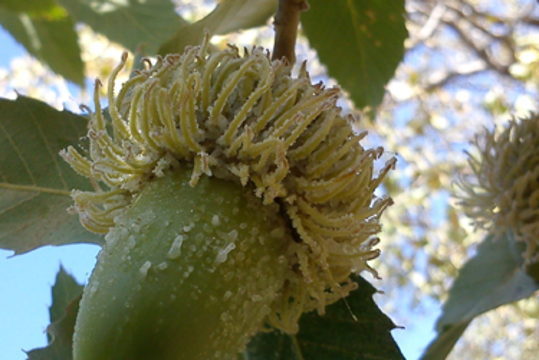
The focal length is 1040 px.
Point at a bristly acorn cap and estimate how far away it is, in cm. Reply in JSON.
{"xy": [245, 151], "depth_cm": 10.1}
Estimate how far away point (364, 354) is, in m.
0.108
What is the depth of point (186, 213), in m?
0.099
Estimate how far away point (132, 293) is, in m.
0.095
